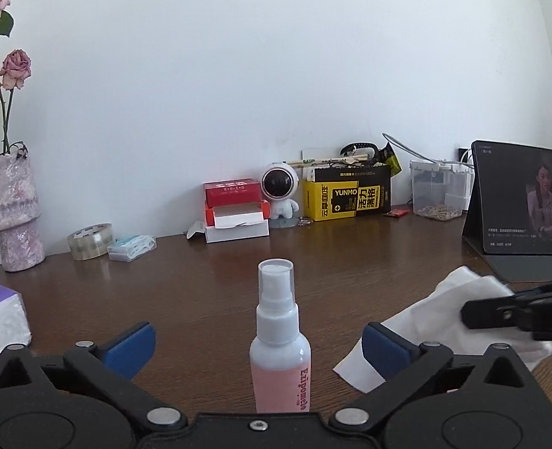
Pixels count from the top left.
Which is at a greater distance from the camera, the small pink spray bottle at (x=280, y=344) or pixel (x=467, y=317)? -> Pixel (x=467, y=317).
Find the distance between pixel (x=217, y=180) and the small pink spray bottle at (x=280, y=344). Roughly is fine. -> Around 0.55 metres.
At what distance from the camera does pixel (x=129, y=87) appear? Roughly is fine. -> Around 0.56 metres.
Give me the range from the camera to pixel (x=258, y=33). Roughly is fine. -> Around 0.61 metres.
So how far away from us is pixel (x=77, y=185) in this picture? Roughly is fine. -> Around 0.58 metres.
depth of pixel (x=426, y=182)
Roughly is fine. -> Around 0.65 metres.
